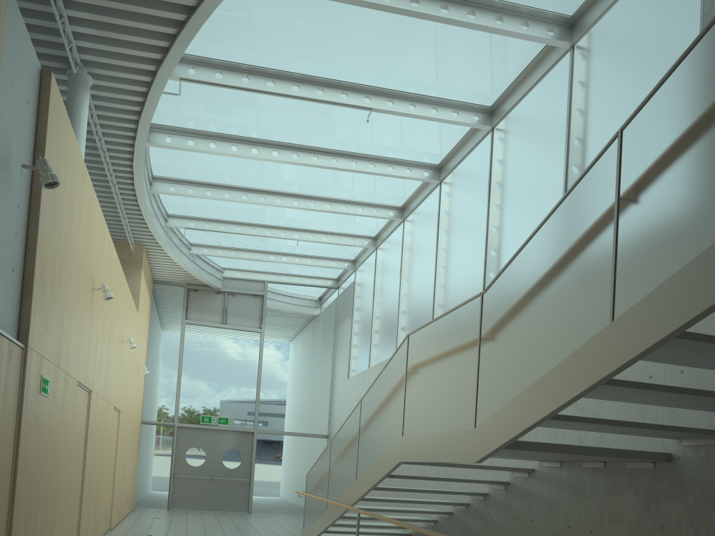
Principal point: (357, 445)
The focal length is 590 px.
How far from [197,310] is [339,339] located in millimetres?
3672

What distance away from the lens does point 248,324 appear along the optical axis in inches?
608

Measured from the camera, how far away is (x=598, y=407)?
5363 mm

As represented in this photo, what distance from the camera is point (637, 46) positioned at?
17.2ft

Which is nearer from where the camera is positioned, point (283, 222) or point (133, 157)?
point (133, 157)

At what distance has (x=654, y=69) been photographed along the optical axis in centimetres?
503

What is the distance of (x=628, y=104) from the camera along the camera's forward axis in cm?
531

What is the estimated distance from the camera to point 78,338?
6101 mm

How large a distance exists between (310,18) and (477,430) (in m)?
4.90

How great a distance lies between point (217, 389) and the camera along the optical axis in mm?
15144

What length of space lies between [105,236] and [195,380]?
7890mm

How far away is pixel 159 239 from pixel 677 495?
10.3 metres

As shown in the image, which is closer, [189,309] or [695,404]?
[695,404]

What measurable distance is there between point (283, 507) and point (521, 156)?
10.6 metres

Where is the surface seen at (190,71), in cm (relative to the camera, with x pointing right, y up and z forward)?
(-198, 443, 702)

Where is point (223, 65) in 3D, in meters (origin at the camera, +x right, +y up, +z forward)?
(-1.55, 4.41, 6.89)

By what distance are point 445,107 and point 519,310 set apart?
5230mm

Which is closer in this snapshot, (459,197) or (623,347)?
(623,347)

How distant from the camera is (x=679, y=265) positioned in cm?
256

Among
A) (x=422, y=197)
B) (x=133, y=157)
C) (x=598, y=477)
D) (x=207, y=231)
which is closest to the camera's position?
(x=598, y=477)

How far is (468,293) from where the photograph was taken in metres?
8.23

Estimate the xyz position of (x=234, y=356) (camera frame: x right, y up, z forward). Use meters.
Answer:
(-3.16, 2.30, 15.28)

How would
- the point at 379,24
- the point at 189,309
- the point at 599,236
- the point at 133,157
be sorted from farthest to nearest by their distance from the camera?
1. the point at 189,309
2. the point at 133,157
3. the point at 379,24
4. the point at 599,236
